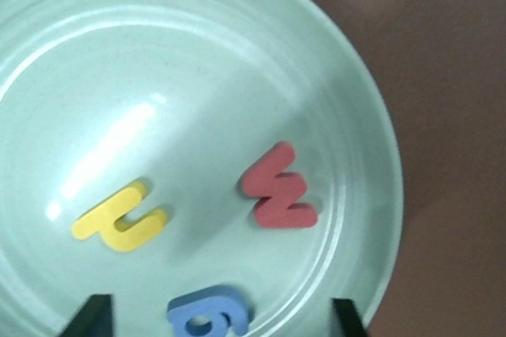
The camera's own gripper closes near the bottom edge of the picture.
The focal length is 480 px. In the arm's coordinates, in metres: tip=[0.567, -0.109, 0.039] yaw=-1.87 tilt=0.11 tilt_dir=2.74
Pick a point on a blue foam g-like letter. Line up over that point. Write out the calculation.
Blue foam g-like letter: pixel (211, 316)
Where the gripper would land: (229, 275)
Error right in the image ~ -0.008 m
Error up in the image ~ -0.016 m
Image right, in the arm's axes = (cos(yaw), sin(yaw)) = (cos(-1.87), sin(-1.87)) = (-0.295, -0.956)
Image up, in the arm's axes = (-sin(yaw), cos(yaw)) = (0.956, -0.295)
Move = error right * image right + error up * image up = -0.008 * (-0.295, -0.956) + (-0.016) * (0.956, -0.295) = (-0.013, 0.012) m
New position = tip + move = (0.567, -0.109) + (-0.013, 0.012) = (0.554, -0.097) m
Length of the move = sqrt((-0.013)**2 + 0.012**2) = 0.018 m
Lined up already (within 0.02 m)? 0.018 < 0.02, so yes
